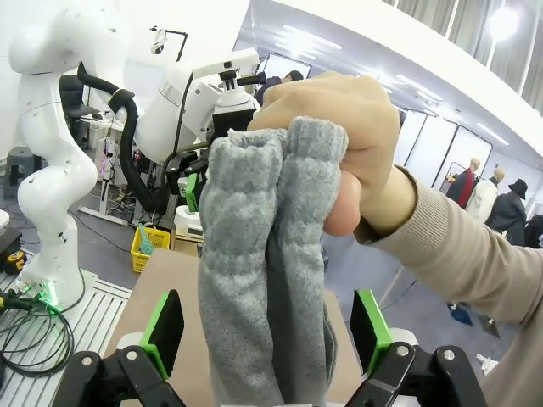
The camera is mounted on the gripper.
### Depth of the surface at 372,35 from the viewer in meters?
3.39m

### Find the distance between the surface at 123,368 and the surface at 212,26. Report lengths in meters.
4.10m

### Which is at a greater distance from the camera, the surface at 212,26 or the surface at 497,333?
the surface at 212,26

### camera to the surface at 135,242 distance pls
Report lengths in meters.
2.01m

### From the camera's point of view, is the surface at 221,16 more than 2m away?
yes

